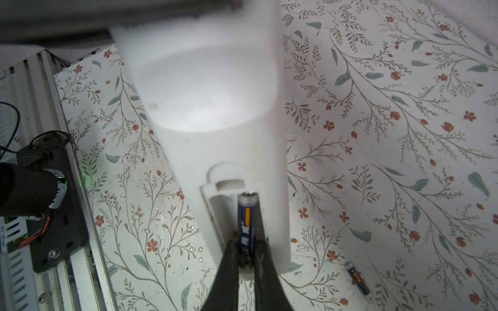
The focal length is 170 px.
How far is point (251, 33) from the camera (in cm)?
4.6
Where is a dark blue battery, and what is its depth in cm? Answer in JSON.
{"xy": [247, 223], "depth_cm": 8.0}
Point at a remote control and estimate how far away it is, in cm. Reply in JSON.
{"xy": [215, 108], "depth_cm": 5.5}
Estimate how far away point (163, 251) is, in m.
0.241
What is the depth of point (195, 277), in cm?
22.8
